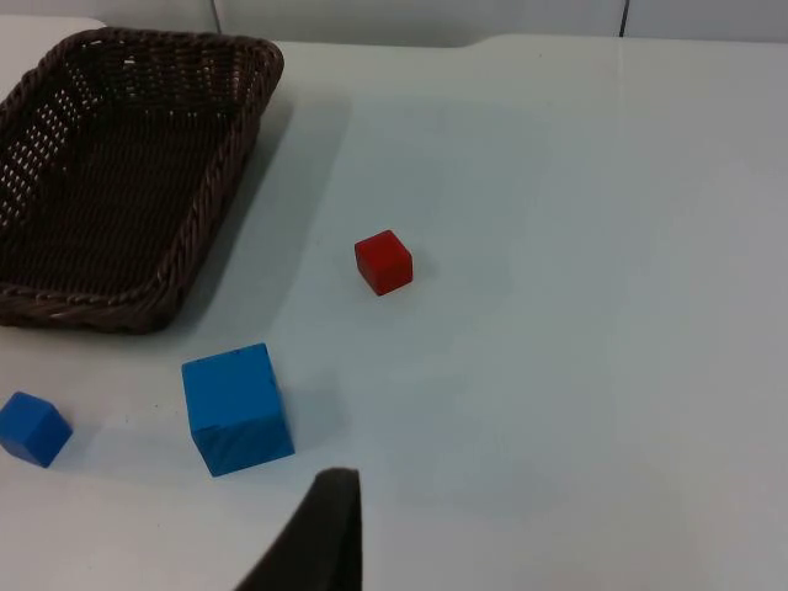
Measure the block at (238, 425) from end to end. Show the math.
Actual size ≈ 6.6 cm
Edges: (220, 355), (249, 466)
Apparent size = √((249 - 220)² + (466 - 355)²) = 115 px
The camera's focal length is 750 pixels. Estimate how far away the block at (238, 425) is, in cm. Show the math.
Depth = focal length × actual size / apparent size = 750 × 6.6 / 115 = 43.0 cm
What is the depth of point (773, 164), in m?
0.584
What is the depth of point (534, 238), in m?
0.546
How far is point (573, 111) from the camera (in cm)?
64.2
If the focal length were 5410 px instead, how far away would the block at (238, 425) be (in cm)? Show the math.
Depth = focal length × actual size / apparent size = 5410 × 6.6 / 115 = 310.5 cm
